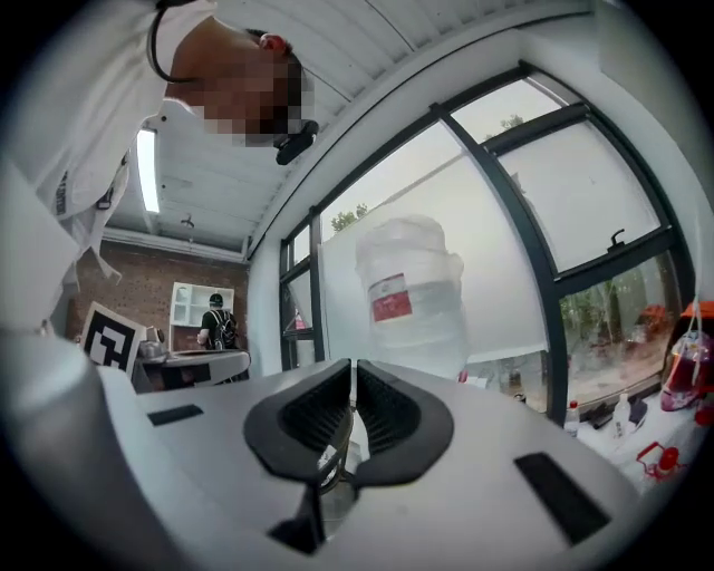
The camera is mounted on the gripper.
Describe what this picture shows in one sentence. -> A fisheye view past a pair of black gripper fingers shows a room with large dark-framed windows, a big translucent plastic container, a person in white leaning in from the upper left, and another person with a backpack in the background.
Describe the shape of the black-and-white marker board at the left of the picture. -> It is a flat square, seen tilted.
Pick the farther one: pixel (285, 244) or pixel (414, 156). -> Pixel (285, 244)
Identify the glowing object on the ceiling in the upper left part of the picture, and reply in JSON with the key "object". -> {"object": "ceiling light"}
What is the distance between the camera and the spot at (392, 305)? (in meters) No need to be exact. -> 0.4 m
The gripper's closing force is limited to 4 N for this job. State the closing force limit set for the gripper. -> 4 N
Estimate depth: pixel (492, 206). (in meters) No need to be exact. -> 0.7 m
